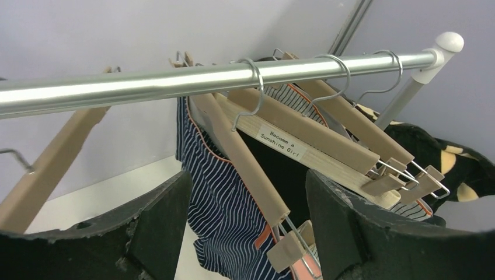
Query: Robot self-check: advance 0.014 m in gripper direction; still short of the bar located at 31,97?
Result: Yes
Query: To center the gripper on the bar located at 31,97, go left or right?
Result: I'm going with left.
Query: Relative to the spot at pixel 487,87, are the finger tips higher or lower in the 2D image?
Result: The finger tips are lower in the 2D image.
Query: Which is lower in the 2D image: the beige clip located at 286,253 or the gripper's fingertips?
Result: In the 2D image, the beige clip located at 286,253 appears lower than the gripper's fingertips.
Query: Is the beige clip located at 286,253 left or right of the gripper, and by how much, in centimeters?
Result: Should be 3.1 cm right.
